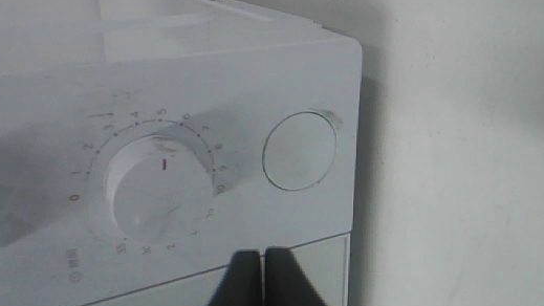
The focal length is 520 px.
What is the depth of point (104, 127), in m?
0.18
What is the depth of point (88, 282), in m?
0.20
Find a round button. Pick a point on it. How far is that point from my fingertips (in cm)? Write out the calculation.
Where the fingertips would meet: at (253, 288), depth ≈ 12.0 cm
Round button: at (299, 152), depth ≈ 21.8 cm
Forward = object depth - fingertip depth = 21.8 - 12.0 = 9.8 cm
Right of the fingertips ≈ 1.9 cm
Down from the fingertips ≈ -3.1 cm
Straight-line distance = sqrt(forward^2 + right^2 + down^2) = sqrt(9.8^2 + 1.9^2 + (-3.1)^2) = 10.5 cm
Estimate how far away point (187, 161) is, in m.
0.18
